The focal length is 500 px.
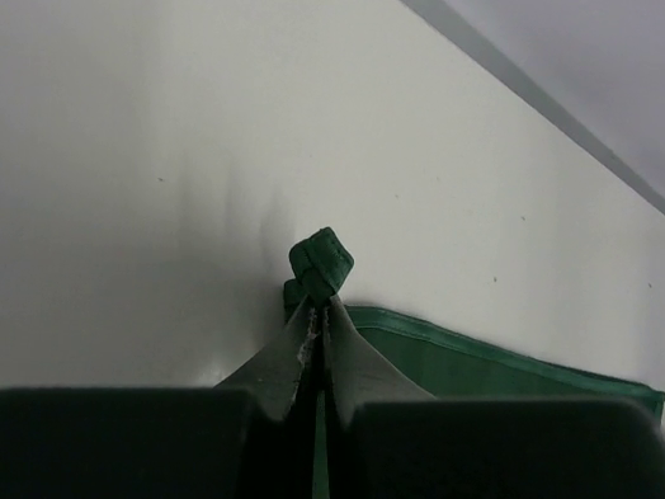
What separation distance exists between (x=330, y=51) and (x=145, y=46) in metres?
0.073

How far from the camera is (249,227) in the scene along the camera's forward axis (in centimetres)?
15.4

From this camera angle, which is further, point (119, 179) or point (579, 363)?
point (579, 363)

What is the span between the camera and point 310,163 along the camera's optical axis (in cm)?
17.4

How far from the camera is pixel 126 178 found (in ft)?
0.419

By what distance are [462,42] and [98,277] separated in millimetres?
220

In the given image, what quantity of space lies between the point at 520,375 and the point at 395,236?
0.129m

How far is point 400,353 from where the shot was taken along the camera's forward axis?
20.2 cm

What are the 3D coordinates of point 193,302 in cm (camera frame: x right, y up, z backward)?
(-3.9, -1.5, -14.1)

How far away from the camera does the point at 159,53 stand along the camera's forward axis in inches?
5.31

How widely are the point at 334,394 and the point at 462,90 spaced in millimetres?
206

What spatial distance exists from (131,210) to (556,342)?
0.911 ft

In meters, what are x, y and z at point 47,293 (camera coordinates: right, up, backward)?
(-0.066, -0.010, -0.114)

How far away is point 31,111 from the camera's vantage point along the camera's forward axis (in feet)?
0.369

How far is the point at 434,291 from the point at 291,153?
0.096 m

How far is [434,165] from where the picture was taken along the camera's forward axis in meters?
0.227

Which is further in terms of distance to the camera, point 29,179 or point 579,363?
point 579,363

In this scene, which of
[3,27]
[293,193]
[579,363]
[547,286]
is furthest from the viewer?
[579,363]

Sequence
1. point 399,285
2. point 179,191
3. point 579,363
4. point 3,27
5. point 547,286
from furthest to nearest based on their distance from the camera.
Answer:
point 579,363, point 547,286, point 399,285, point 179,191, point 3,27

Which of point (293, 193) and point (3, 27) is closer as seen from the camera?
point (3, 27)

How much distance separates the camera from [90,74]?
0.400ft

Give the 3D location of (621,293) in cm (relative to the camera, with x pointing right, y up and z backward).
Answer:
(23.7, -3.6, -41.1)

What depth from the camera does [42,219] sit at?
11.4 centimetres
